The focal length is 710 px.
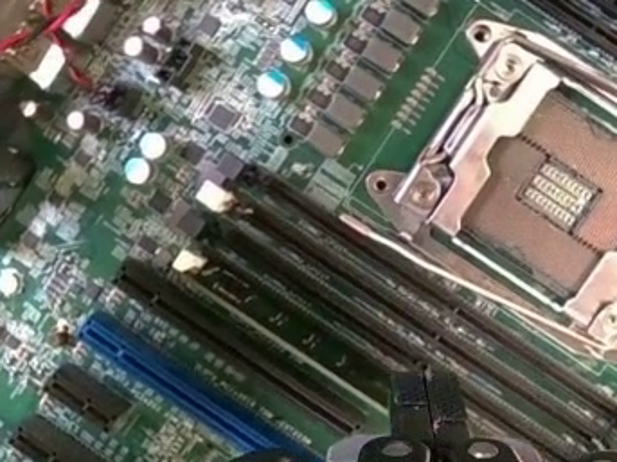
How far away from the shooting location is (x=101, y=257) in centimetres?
23.4

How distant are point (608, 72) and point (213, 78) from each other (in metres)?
0.123

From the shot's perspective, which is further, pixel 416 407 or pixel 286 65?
pixel 286 65

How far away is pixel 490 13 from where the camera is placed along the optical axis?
21.1 cm

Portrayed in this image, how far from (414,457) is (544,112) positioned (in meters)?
0.134

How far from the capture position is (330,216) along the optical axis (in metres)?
0.217

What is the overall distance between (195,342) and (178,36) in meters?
0.097

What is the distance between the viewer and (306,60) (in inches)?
8.50

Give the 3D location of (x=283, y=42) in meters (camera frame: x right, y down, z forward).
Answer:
(-0.008, -0.059, 0.220)

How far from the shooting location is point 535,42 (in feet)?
0.675

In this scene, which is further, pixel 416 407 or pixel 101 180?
pixel 101 180

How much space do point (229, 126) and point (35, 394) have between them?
0.355 ft

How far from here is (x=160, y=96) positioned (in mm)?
226

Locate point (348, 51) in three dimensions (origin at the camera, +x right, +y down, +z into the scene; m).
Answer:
(0.012, -0.056, 0.217)

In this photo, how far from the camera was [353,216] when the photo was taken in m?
0.221

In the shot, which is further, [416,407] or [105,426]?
[105,426]

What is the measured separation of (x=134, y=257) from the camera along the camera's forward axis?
23.2 centimetres
